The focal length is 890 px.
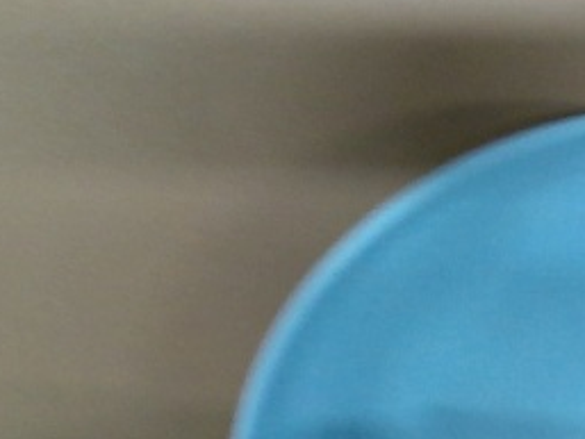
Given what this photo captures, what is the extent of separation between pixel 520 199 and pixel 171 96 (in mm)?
79

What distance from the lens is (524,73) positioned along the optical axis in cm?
18.2

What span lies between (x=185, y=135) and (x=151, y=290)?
3.9cm

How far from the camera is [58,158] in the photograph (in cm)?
21.0

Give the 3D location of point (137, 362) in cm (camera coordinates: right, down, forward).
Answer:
(-3.7, 3.5, 22.2)

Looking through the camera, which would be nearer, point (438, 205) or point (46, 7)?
point (438, 205)

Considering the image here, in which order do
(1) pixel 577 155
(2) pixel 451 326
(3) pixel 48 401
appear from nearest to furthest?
(1) pixel 577 155, (2) pixel 451 326, (3) pixel 48 401

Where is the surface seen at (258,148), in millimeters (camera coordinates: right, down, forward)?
(-7, -15, 199)

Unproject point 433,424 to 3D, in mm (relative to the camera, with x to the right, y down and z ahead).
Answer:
(34, 49, 205)

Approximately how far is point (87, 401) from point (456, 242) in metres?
0.10

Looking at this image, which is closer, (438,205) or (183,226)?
(438,205)

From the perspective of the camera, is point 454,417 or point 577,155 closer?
point 577,155

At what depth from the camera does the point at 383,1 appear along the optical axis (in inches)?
7.26

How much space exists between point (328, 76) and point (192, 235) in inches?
1.93

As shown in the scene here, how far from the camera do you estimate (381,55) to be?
0.616 feet

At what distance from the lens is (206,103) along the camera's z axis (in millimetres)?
199

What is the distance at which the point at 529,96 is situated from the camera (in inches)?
7.22

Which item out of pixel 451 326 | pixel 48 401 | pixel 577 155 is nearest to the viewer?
pixel 577 155

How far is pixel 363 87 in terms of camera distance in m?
0.19

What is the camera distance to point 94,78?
203 millimetres

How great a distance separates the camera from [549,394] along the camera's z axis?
0.648 ft

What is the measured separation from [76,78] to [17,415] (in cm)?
8.9
